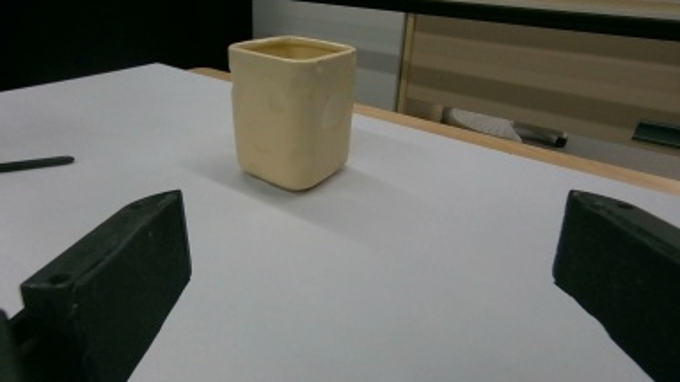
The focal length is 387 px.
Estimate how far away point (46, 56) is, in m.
1.13
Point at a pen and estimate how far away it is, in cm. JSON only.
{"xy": [16, 165], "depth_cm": 33.3}
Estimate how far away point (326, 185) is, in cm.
33.4
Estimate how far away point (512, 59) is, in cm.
130.5
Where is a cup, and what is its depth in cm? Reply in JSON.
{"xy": [293, 112], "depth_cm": 27.9}
